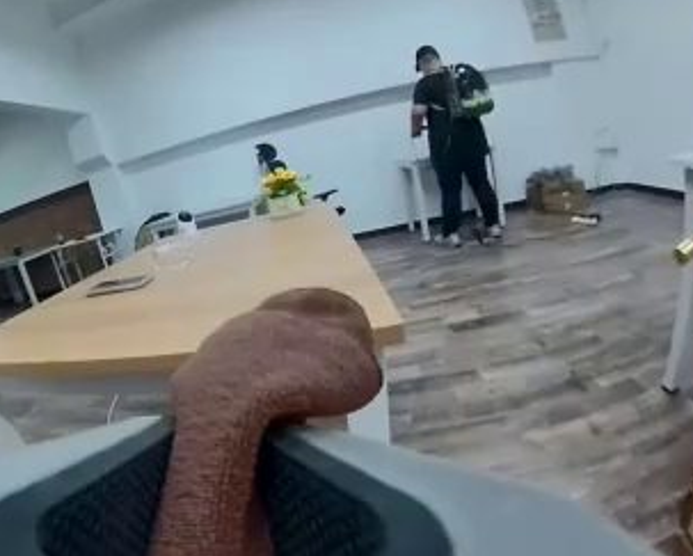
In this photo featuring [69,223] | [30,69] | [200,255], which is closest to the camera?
[200,255]

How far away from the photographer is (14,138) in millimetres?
2741

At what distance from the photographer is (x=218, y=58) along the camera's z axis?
9.338ft

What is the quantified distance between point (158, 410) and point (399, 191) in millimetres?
3007

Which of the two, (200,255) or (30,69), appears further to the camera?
(30,69)

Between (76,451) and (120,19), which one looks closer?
(76,451)

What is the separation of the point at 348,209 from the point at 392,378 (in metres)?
2.39

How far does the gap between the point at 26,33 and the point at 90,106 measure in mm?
1041

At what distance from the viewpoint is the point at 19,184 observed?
2960 millimetres

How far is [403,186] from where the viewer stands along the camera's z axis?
357.8 centimetres

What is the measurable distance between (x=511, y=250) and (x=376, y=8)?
8.174 feet

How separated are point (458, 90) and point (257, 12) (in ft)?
6.64

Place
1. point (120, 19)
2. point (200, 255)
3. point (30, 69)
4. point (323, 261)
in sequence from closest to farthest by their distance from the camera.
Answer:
point (323, 261) → point (200, 255) → point (30, 69) → point (120, 19)

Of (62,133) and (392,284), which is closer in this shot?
(392,284)

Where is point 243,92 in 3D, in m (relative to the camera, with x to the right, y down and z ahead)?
(-0.910, -1.825, 3.004)

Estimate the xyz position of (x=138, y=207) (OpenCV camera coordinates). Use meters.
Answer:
(-2.283, -0.794, 3.313)

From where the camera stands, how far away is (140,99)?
9.331 feet

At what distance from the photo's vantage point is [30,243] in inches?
128.93

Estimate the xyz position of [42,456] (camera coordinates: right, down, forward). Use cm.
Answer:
(-6.7, 4.6, 5.6)

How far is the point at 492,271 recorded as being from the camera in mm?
2369

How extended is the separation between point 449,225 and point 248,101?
2179mm

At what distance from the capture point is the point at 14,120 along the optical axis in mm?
2663

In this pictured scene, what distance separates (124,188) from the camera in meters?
3.17
